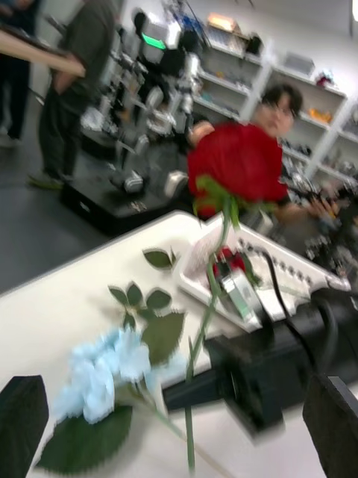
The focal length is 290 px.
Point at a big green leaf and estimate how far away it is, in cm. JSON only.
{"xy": [71, 445], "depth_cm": 31.1}
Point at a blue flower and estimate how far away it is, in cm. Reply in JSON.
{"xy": [91, 390], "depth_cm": 31.2}
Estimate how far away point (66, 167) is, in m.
2.263
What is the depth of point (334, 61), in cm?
437.9
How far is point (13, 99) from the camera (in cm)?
235.5
